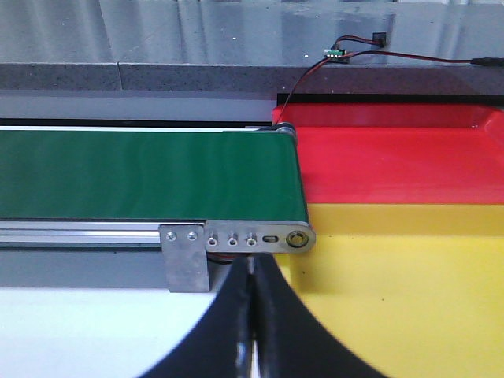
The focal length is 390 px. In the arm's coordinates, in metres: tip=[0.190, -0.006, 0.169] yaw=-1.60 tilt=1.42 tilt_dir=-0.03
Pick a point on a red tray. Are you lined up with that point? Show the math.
Red tray: pixel (366, 153)
Where the gripper would land if lowered vertically: below the image
Offset right in the image ≈ 0.146 m
Offset up in the image ≈ 0.379 m
Image right, in the arm's axes = (cos(yaw), sin(yaw)) = (cos(-1.60), sin(-1.60)) = (-0.029, -1.000)
Image up, in the arm's axes = (-sin(yaw), cos(yaw)) = (1.000, -0.029)
Move = offset right × image right + offset up × image up = 0.146 × (-0.029, -1.000) + 0.379 × (1.000, -0.029) = (0.375, -0.157) m
Goal = tip + move = (0.190, -0.006) + (0.375, -0.157) = (0.565, -0.163) m
Length of the move = √(0.375² + (-0.157)²) = 0.407 m
Lined up (within 0.02 m)? 0.407 ≥ 0.02, so no
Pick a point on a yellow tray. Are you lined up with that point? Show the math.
Yellow tray: pixel (402, 279)
Where the gripper would land if lowered vertically: below the image
Offset right in the image ≈ 0.118 m
Offset up in the image ≈ 0.157 m
Image right, in the arm's axes = (cos(yaw), sin(yaw)) = (cos(-1.60), sin(-1.60)) = (-0.029, -1.000)
Image up, in the arm's axes = (-sin(yaw), cos(yaw)) = (1.000, -0.029)
Move = offset right × image right + offset up × image up = 0.118 × (-0.029, -1.000) + 0.157 × (1.000, -0.029) = (0.154, -0.123) m
Goal = tip + move = (0.190, -0.006) + (0.154, -0.123) = (0.344, -0.129) m
Length of the move = √(0.154² + (-0.123)²) = 0.197 m
Lined up (within 0.02 m)? 0.197 ≥ 0.02, so no
